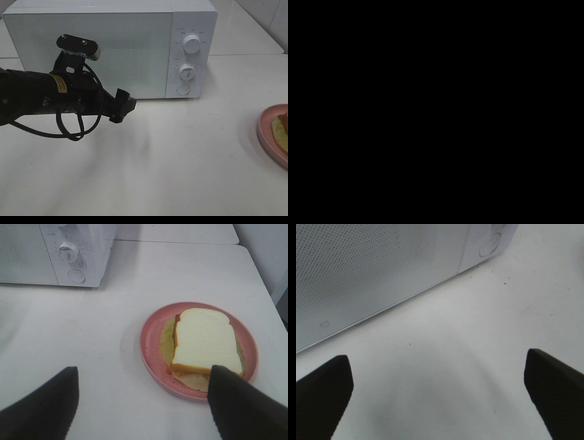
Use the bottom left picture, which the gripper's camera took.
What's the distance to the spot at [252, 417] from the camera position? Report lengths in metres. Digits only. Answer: 0.081
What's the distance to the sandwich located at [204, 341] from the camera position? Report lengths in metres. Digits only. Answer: 0.379
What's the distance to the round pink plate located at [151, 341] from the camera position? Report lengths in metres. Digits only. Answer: 0.433
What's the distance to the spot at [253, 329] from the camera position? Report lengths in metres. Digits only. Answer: 0.467
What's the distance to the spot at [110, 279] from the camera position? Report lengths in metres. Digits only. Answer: 0.567
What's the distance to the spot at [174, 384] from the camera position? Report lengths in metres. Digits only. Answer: 0.381
